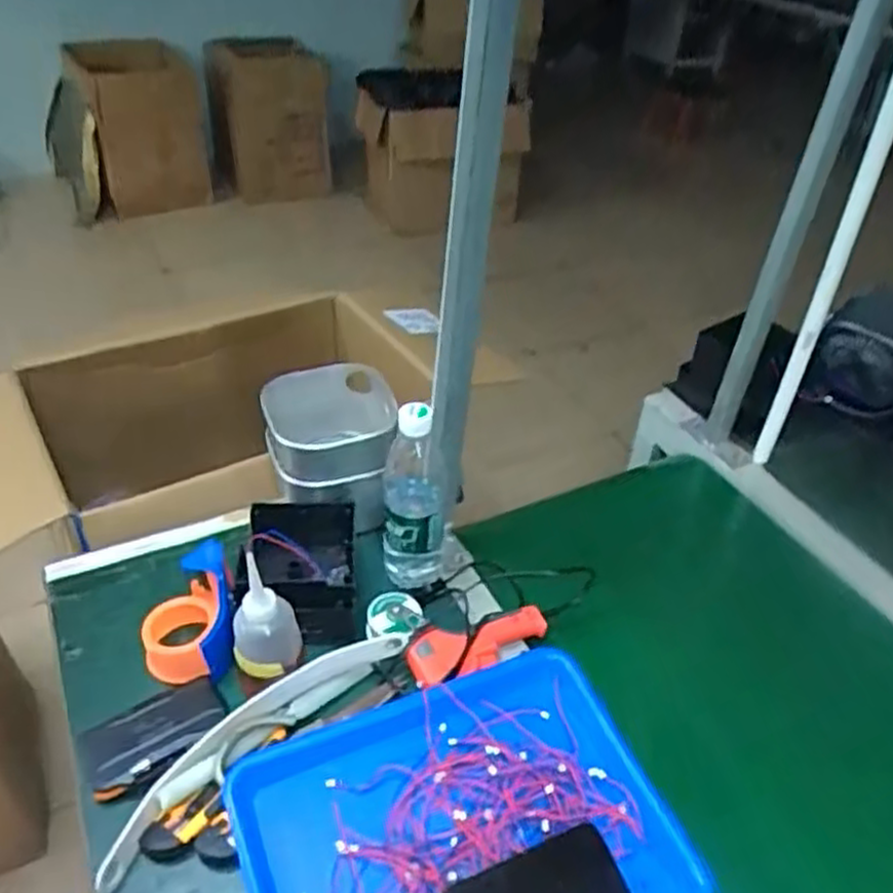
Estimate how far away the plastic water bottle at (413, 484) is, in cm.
82.0
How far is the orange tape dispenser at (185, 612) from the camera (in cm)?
79.6
